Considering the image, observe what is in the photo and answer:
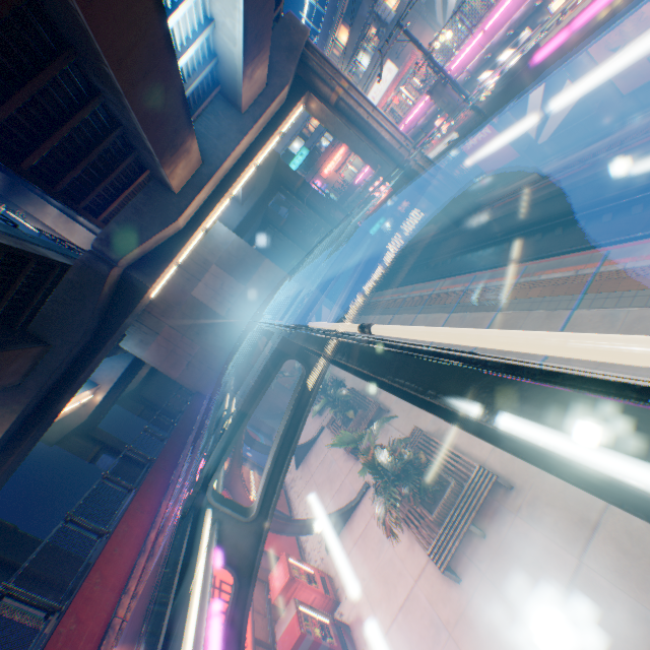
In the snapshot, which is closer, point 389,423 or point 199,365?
point 389,423

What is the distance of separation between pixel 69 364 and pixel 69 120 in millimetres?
11062

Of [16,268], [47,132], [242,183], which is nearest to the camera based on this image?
[47,132]

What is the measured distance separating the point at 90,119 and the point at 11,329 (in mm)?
9427

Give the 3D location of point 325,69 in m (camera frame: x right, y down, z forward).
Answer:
(0.03, -14.39, 18.31)

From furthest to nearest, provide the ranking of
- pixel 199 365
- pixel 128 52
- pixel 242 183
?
pixel 199 365 → pixel 242 183 → pixel 128 52

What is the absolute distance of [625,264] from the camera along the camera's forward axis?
9.41 metres

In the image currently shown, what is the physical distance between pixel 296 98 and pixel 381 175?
22.5 ft

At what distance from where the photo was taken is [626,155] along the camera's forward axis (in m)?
12.3

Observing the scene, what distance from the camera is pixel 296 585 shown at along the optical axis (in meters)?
10.0

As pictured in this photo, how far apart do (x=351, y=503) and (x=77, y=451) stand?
2704 centimetres

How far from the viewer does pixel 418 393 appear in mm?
1230

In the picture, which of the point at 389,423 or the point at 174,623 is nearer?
the point at 174,623

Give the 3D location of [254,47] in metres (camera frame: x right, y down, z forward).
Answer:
(-2.91, -11.46, 13.41)

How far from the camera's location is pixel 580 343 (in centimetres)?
93

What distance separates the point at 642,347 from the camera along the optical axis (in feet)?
2.58

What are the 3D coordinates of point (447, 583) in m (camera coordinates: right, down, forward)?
(3.01, 6.36, 8.00)

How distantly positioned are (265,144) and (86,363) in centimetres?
1507

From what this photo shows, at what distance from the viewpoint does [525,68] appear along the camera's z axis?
3.36 metres

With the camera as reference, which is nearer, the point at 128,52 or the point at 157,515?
the point at 128,52

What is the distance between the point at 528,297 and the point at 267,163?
2688 cm

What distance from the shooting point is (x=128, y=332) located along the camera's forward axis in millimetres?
24766

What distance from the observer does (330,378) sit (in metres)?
23.3
